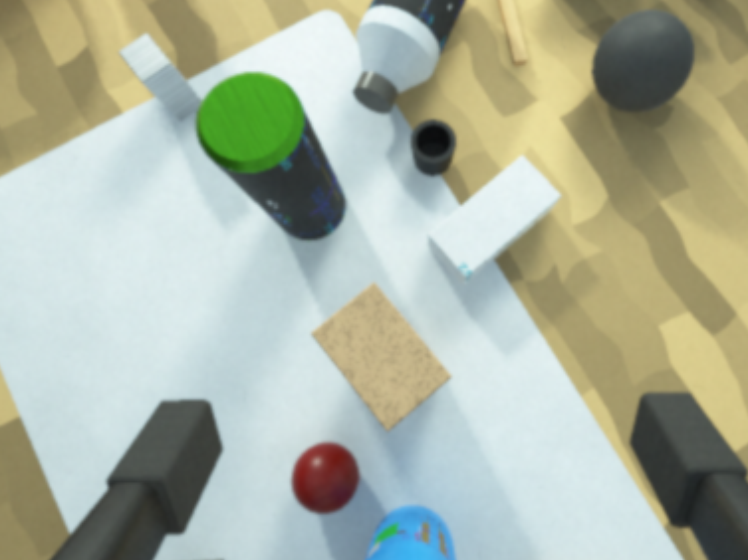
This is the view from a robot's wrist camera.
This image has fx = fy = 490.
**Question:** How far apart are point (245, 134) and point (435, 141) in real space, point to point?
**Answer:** about 17.1 centimetres

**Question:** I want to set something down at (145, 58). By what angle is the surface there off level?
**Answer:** about 0 degrees

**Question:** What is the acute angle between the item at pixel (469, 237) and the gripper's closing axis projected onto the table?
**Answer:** about 40 degrees

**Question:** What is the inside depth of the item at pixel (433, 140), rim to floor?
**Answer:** about 2.6 centimetres

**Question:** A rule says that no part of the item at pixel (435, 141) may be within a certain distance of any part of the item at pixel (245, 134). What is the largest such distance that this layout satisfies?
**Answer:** about 5.6 centimetres

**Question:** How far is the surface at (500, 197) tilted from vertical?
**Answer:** about 90 degrees

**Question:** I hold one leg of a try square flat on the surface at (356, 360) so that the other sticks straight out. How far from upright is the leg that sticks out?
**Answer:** about 0 degrees

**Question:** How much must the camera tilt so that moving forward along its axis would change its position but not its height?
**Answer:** about 78 degrees

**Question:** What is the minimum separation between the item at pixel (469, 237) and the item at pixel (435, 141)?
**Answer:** about 3.3 centimetres

